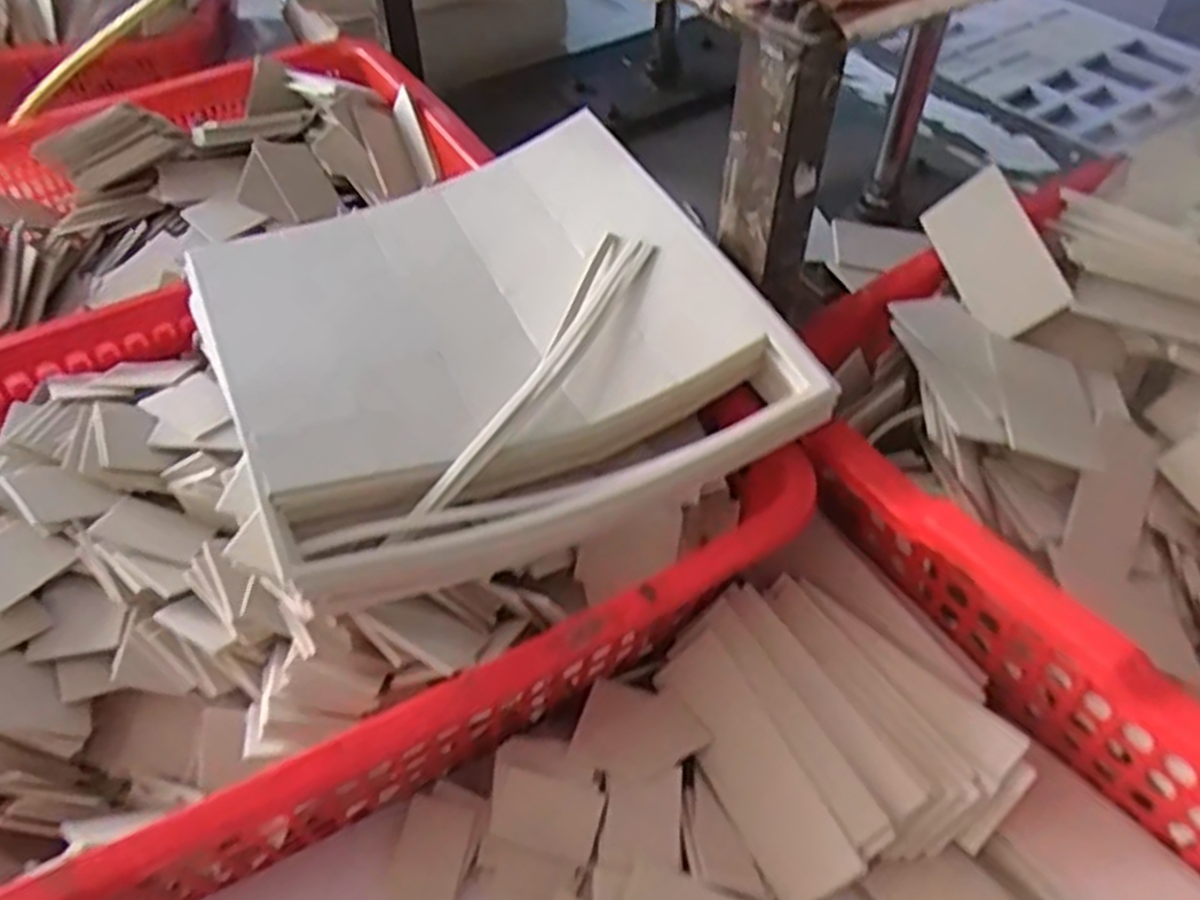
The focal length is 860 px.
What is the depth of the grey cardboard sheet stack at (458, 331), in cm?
48.5
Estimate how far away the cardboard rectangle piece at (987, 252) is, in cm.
52.5
